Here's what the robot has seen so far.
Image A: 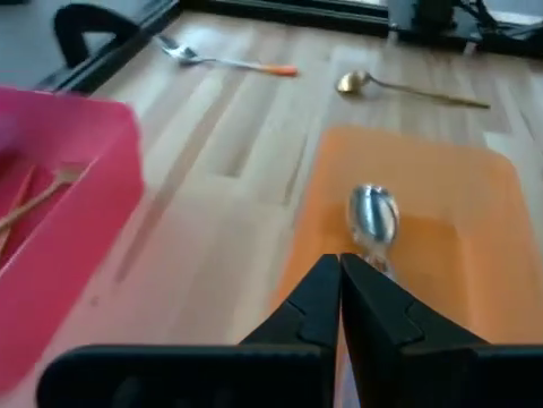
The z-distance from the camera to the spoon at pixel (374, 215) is 25.8cm.
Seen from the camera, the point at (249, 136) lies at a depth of 35.4cm.
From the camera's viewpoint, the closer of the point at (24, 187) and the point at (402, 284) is the point at (402, 284).
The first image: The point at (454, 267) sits 24.8cm from the camera.
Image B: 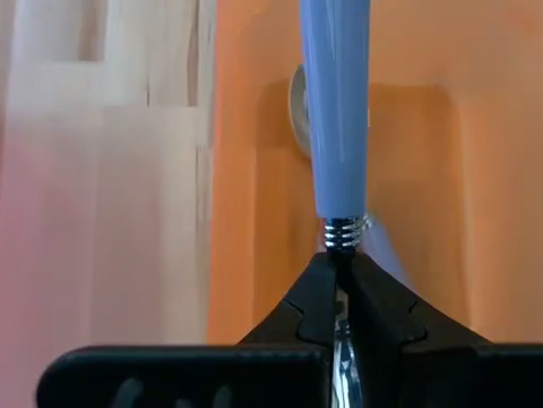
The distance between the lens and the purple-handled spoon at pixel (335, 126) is 8.4cm.
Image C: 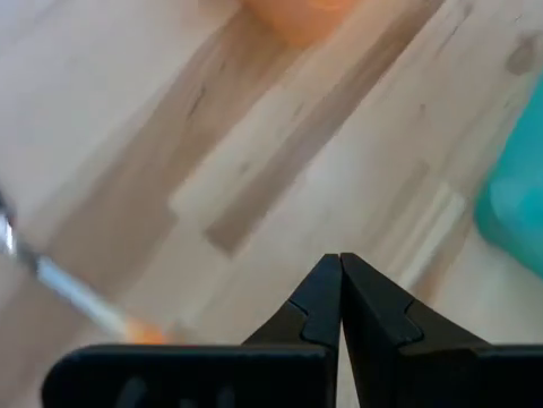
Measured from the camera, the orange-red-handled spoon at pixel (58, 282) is 18.1cm away.
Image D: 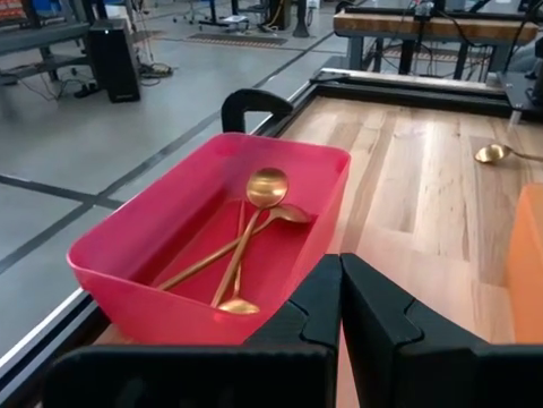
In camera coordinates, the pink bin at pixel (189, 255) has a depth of 30.0cm.
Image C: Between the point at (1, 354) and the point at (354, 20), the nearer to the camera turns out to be the point at (1, 354).
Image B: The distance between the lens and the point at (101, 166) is 18.2cm.
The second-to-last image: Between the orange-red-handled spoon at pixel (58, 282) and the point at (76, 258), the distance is 1.3cm.
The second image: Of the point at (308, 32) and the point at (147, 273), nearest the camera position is the point at (308, 32).
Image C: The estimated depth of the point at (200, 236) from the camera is 19.1cm.
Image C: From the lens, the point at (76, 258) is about 18.4cm away.
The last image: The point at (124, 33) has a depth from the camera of 315.1cm.
